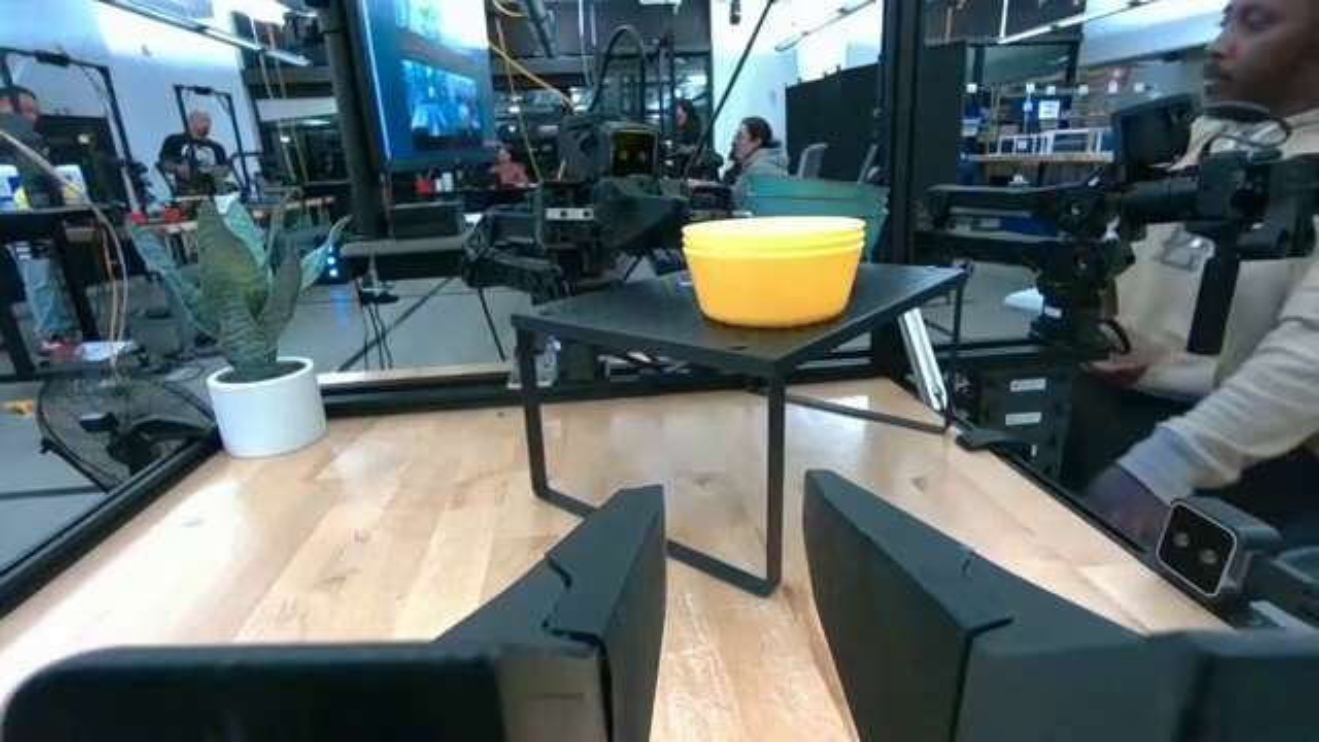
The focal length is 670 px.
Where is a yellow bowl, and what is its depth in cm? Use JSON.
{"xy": [767, 289], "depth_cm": 40.8}
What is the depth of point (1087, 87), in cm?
402.8
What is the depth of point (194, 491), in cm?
57.5
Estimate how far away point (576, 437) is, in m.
0.65
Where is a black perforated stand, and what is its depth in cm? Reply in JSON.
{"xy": [644, 318], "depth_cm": 45.5}
